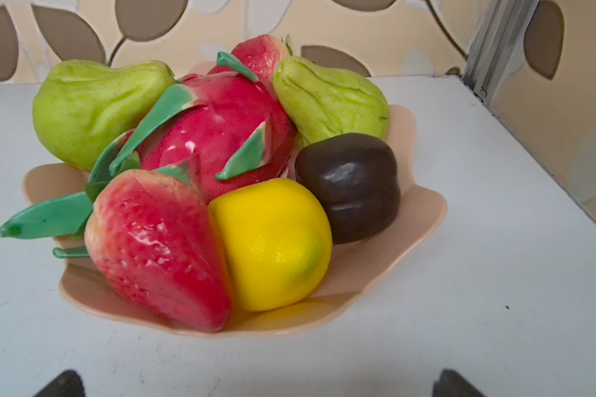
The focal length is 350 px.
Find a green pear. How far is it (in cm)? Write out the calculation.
Pixel: (90, 103)
Opposite edges: (62, 62), (129, 129)
Size in pixels = √((129 - 62)² + (129 - 62)²) = 95 px
Actual size ≈ 5.8 cm
Depth = focal length × actual size / size in pixels = 350 × 5.8 / 95 = 21.4 cm
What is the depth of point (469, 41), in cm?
44.4
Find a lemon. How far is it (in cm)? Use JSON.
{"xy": [272, 221], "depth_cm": 16.1}
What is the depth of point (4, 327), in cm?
21.3
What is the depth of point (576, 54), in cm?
30.0
